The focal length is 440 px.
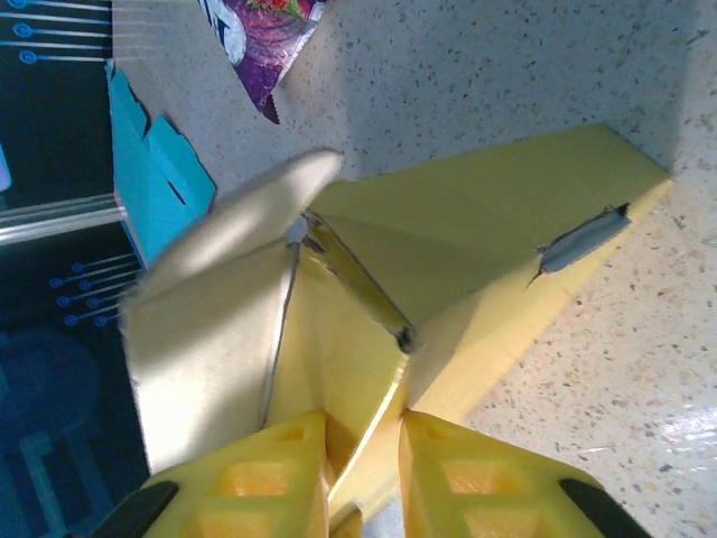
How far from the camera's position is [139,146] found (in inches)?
20.68

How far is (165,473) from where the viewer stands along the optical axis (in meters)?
0.067

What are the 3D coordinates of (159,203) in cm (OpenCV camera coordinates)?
(-24.2, -8.4, 52.6)

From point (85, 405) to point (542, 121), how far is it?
29.99 inches

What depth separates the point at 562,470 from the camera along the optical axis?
0.066 m

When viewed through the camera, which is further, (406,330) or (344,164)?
(344,164)

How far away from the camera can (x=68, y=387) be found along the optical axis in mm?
681

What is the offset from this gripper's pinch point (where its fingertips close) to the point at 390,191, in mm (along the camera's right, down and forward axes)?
(5, -53, 7)

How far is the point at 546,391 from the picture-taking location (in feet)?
0.667

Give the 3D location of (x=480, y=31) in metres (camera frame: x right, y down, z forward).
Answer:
(0.049, -0.098, 0.177)

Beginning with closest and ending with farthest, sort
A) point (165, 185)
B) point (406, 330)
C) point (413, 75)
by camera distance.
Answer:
point (406, 330) → point (413, 75) → point (165, 185)

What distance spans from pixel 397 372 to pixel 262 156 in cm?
29.9

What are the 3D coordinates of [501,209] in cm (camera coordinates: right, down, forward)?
(3.3, -1.5, 10.4)

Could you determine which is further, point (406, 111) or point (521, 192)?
point (406, 111)

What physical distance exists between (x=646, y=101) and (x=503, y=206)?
0.080m

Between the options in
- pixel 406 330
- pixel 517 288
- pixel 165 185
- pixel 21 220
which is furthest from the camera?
pixel 21 220

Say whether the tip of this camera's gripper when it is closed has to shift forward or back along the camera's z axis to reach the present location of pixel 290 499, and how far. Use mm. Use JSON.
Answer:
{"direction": "back", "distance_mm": 33}

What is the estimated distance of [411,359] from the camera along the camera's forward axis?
0.073 m

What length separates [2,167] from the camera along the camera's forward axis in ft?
2.152

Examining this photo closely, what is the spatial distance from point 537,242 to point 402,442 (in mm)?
52

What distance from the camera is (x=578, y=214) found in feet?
0.362

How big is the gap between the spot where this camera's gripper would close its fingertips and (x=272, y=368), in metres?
0.027

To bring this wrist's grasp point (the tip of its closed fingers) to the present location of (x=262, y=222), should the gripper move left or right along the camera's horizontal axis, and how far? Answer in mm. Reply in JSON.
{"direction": "left", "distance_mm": 19}

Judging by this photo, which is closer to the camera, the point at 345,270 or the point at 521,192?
the point at 345,270

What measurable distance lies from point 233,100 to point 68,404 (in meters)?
0.584

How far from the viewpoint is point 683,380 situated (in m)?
0.156

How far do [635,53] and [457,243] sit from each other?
107mm
